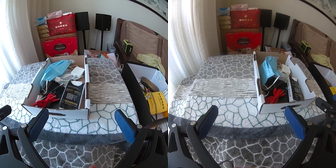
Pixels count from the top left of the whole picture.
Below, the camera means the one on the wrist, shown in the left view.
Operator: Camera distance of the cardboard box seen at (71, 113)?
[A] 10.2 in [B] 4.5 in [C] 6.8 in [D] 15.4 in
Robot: C
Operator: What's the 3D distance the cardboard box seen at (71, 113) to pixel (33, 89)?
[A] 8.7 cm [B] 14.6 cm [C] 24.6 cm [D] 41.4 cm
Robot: B
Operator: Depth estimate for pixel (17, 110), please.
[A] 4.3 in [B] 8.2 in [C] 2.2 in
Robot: B
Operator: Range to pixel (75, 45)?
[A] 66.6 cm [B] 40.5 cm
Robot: A
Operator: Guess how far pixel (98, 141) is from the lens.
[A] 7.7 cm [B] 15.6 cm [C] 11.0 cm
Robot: B
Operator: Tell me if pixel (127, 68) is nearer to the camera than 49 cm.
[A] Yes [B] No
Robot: A
